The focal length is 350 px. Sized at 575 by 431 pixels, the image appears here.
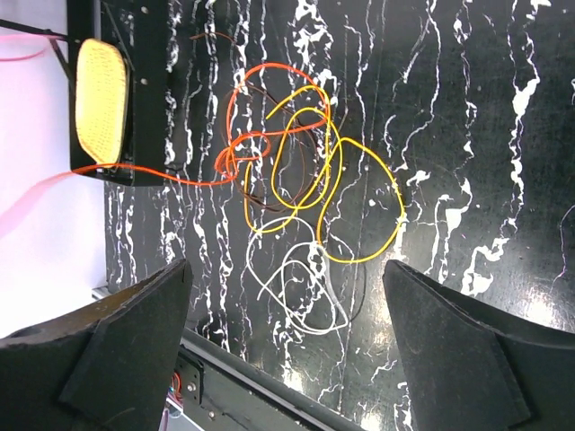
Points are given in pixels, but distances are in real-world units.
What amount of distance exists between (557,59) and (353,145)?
0.18 m

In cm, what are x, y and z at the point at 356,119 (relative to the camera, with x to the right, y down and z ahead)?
(6.7, -10.3, 36.3)

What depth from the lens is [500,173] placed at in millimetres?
289

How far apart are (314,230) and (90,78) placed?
0.52m

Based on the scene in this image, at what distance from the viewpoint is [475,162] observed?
0.30 m

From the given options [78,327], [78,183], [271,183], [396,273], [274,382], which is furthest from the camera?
[78,183]

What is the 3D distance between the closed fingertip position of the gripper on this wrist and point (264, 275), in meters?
0.32

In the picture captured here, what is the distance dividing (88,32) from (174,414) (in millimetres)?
740

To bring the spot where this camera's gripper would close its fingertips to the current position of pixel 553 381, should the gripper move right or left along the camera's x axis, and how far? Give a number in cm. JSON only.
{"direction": "right", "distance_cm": 4.3}

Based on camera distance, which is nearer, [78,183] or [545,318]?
[545,318]

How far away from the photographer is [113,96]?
576mm

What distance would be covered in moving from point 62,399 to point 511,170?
321mm

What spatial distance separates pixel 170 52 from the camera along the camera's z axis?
0.54 m

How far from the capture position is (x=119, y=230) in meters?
0.70

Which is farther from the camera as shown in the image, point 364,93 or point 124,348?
point 364,93

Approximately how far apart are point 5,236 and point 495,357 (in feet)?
2.73

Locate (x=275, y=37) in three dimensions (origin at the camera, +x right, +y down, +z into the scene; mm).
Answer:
(-19, -217, 417)

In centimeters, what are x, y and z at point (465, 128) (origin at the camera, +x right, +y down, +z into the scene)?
(15.1, -7.8, 30.1)

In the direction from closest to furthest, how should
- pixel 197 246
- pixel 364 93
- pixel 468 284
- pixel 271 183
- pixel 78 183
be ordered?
1. pixel 468 284
2. pixel 364 93
3. pixel 271 183
4. pixel 197 246
5. pixel 78 183

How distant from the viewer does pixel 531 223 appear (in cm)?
27.9

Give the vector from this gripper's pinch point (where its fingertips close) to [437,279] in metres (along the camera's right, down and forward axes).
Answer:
(0.140, 0.037, 0.180)

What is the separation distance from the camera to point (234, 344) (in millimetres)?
519

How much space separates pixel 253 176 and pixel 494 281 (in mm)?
297

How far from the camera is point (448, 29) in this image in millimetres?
302

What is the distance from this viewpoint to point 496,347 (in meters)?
0.07

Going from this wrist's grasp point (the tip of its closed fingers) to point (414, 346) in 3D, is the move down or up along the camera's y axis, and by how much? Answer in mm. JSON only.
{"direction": "down", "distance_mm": 22}

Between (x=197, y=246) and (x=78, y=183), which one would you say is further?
(x=78, y=183)
